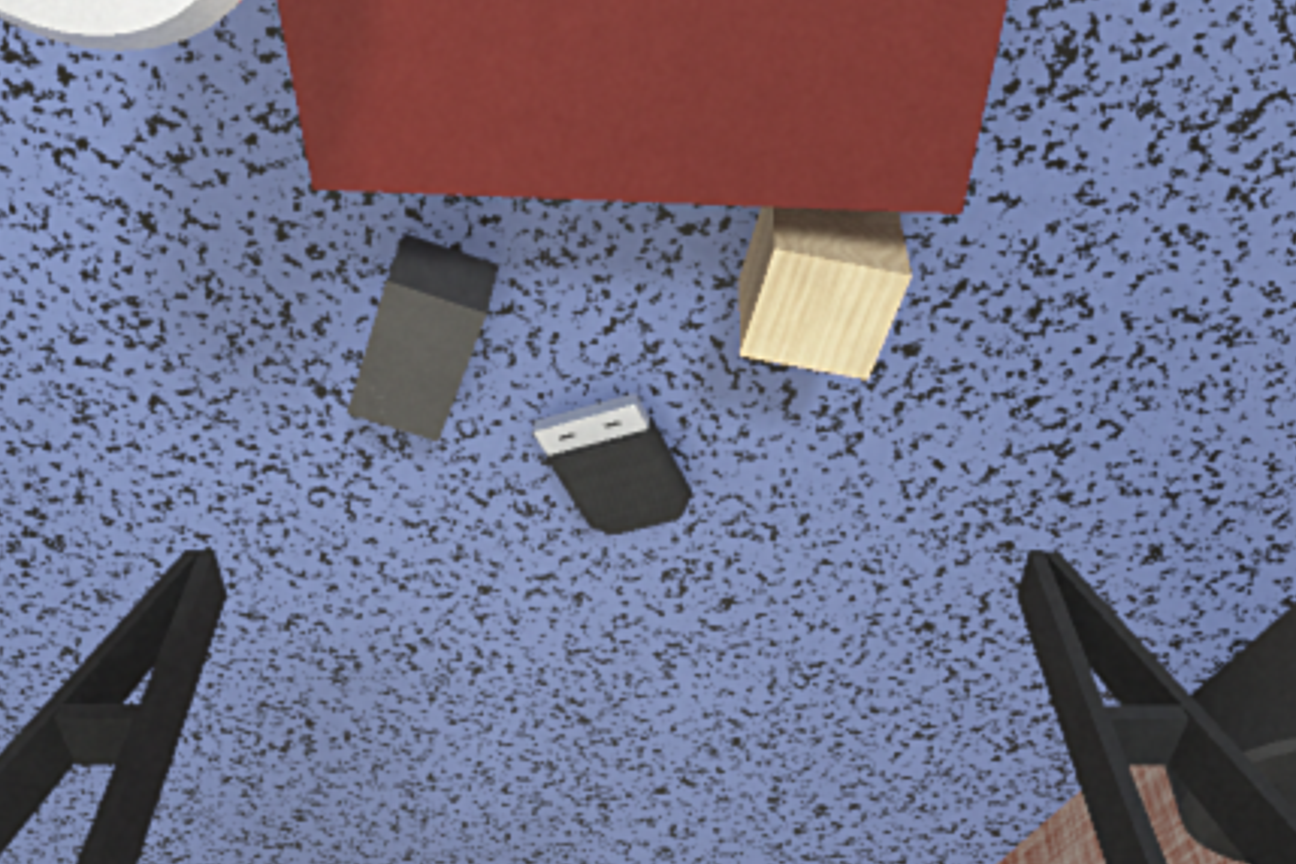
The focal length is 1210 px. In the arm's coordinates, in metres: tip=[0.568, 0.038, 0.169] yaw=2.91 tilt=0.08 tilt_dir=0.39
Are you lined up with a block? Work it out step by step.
Block: pixel (641, 49)
Spot straight below the gripper: (670, 20)
Offset right in the image ≈ -0.006 m
Offset up in the image ≈ -0.006 m
Image right, in the arm's axes = (cos(yaw), sin(yaw)) = (cos(2.91), sin(2.91)) = (-0.973, 0.230)
Image up, in the arm's axes = (-sin(yaw), cos(yaw)) = (-0.230, -0.973)
Move = offset right × image right + offset up × image up = -0.006 × (-0.973, 0.230) + (-0.006) × (-0.230, -0.973) = (0.007, 0.004) m
Goal = tip + move = (0.568, 0.038) + (0.007, 0.004) = (0.575, 0.042) m
Distance to move = √(0.007² + 0.004²) = 0.008 m
Lined up (within 0.02 m)? 0.008 < 0.02, so yes
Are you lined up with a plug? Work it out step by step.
Plug: pixel (614, 466)
Spot straight below the gripper: (670, 20)
Offset right in the image ≈ -0.014 m
Offset up in the image ≈ -0.155 m
Image right, in the arm's axes = (cos(yaw), sin(yaw)) = (cos(2.91), sin(2.91)) = (-0.973, 0.230)
Image up, in the arm's axes = (-sin(yaw), cos(yaw)) = (-0.230, -0.973)
Move = offset right × image right + offset up × image up = -0.014 × (-0.973, 0.230) + (-0.155) × (-0.230, -0.973) = (0.049, 0.148) m
Goal = tip + move = (0.568, 0.038) + (0.049, 0.148) = (0.617, 0.186) m
Distance to move = √(0.049² + 0.148²) = 0.156 m
Lined up (within 0.02 m)? 0.156 ≥ 0.02, so no
